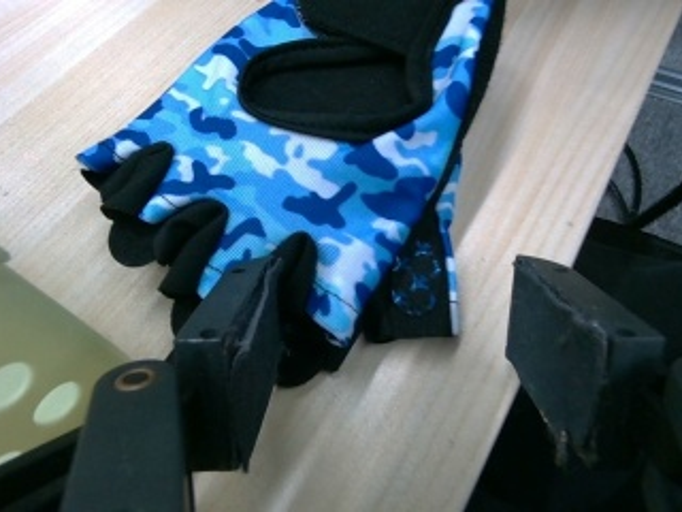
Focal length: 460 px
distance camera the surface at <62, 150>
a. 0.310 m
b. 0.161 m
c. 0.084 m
b
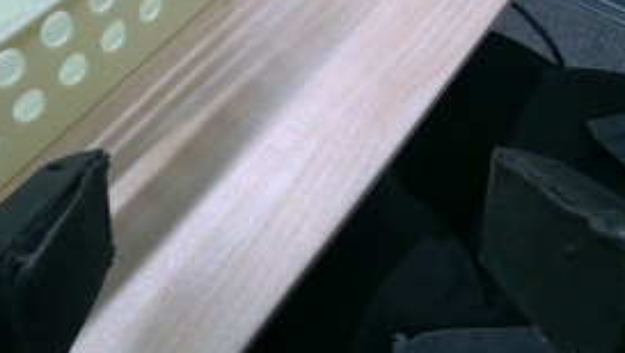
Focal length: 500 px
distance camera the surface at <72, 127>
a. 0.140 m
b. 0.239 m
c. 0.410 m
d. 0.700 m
a
